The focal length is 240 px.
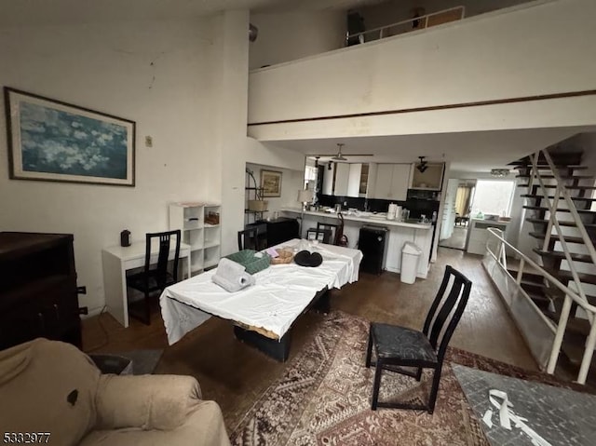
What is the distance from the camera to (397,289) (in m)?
3.82

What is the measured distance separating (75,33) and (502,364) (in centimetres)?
479

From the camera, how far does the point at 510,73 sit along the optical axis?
7.18ft

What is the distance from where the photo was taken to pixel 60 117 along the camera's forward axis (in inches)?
83.7

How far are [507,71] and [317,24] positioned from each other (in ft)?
12.1

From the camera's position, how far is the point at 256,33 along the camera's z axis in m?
3.72

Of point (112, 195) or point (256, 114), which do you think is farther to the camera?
point (256, 114)

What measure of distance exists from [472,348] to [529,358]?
49 cm

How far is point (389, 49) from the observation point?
8.87 feet

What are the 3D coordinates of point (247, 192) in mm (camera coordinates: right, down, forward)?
(-890, -539, 4285)

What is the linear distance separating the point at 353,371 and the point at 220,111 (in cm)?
339

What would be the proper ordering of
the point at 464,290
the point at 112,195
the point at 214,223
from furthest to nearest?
the point at 214,223, the point at 112,195, the point at 464,290

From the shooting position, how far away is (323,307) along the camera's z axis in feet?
9.46

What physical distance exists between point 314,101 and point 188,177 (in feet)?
6.43

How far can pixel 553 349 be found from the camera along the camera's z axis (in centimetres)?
209

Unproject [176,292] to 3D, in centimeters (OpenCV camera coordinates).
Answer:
(-82, 47, 166)

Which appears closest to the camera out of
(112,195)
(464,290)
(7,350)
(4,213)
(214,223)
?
(7,350)

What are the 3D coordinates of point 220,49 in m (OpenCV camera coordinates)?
(-1.01, -2.25, 3.17)

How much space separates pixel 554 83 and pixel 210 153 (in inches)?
143

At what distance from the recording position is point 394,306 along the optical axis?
3219 mm

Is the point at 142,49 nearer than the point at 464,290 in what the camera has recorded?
No

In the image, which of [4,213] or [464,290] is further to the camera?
[4,213]

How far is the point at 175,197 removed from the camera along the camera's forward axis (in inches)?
125
